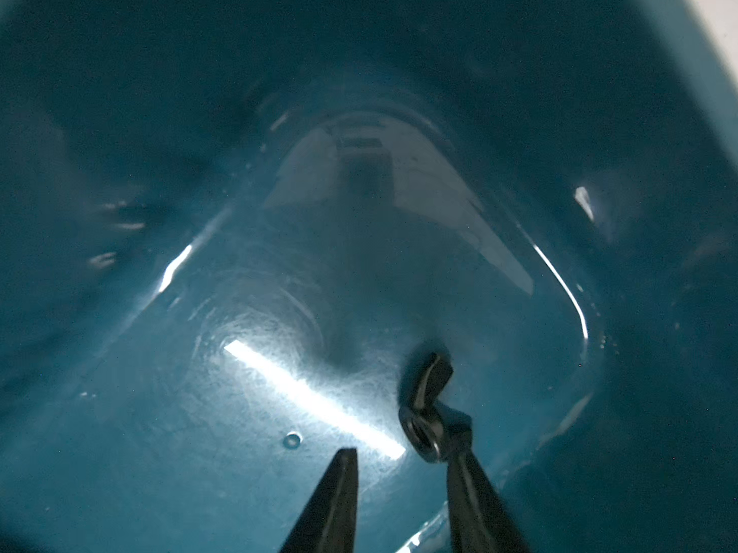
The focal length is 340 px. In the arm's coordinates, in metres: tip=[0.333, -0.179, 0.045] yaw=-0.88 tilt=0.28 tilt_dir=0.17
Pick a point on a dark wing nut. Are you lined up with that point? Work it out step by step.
Dark wing nut: pixel (425, 394)
Spot straight below the gripper: (392, 407)
Error right in the picture: about 0.011 m
Error up in the picture: about 0.007 m
Picture right, in the arm's axes = (cos(yaw), sin(yaw)) = (cos(-0.88), sin(-0.88)) = (0.637, -0.771)
Picture up, in the arm's axes = (-sin(yaw), cos(yaw)) = (0.771, 0.637)
Move = error right * picture right + error up * picture up = 0.011 * (0.637, -0.771) + 0.007 * (0.771, 0.637) = (0.012, -0.004) m
New position = tip + move = (0.333, -0.179) + (0.012, -0.004) = (0.345, -0.183) m
Length of the move = sqrt(0.012^2 + (-0.004)^2) = 0.013 m
Lined up (within 0.02 m)? 0.013 < 0.02, so yes
